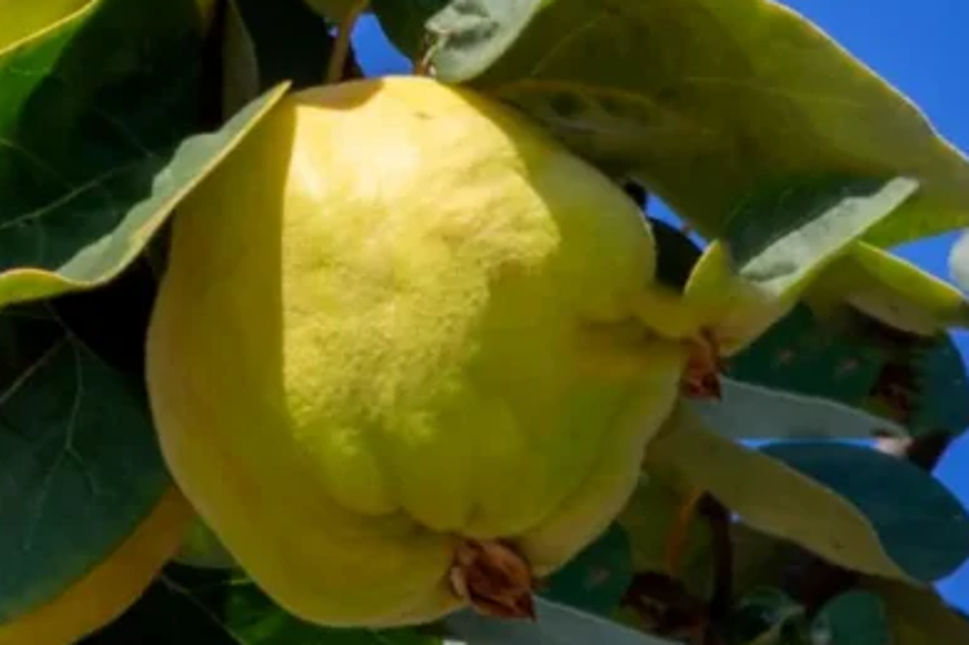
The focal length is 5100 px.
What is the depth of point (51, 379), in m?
0.78
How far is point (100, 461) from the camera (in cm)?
76.6
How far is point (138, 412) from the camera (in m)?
0.77
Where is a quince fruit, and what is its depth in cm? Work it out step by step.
Location: (409, 352)
Edge pixels: (394, 623), (419, 78)
Span in pixels = sqrt((419 - 394)^2 + (623 - 78)^2) = 546 px
Physical span: about 7.9 cm
Depth = focal length * physical span / span in pixels = 5100 * 7.9 / 546 = 73.8 cm
